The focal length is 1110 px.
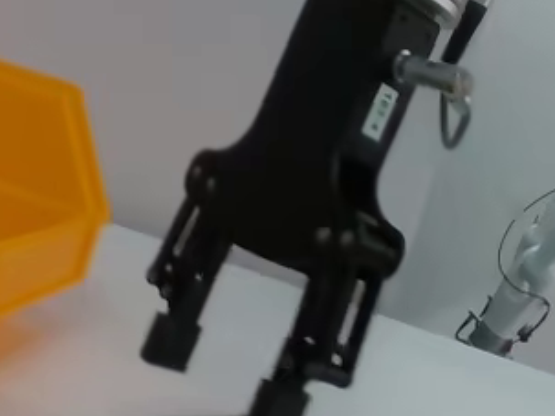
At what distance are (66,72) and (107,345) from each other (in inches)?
13.49

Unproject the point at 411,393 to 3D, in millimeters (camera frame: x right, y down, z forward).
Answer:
(76, 105, 634)

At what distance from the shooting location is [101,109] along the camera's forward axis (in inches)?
33.41

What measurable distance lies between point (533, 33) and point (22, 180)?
1995mm

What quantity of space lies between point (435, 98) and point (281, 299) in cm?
18.9

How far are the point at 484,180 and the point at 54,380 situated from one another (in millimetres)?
2058

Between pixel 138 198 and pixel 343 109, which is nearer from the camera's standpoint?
pixel 343 109

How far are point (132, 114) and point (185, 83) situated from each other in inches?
1.89

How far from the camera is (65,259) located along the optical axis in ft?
1.763

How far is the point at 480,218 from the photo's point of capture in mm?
2493

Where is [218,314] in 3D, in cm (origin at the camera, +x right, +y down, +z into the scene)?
(-3.5, 6.4, 67.4)

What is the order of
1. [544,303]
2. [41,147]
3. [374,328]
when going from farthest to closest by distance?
[544,303] → [374,328] → [41,147]

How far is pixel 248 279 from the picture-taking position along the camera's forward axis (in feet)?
2.551

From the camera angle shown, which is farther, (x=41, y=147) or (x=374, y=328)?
(x=374, y=328)

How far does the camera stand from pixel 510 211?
8.146 feet

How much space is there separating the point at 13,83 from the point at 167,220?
297mm

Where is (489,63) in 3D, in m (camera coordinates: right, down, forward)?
(0.463, -0.316, 2.431)

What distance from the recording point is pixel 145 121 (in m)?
0.843

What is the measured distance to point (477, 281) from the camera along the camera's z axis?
98.92 inches

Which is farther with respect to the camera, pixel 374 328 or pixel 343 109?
pixel 374 328

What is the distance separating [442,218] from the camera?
8.208 feet

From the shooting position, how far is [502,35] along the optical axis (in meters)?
2.418

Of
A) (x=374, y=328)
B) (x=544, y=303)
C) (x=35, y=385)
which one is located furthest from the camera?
(x=544, y=303)
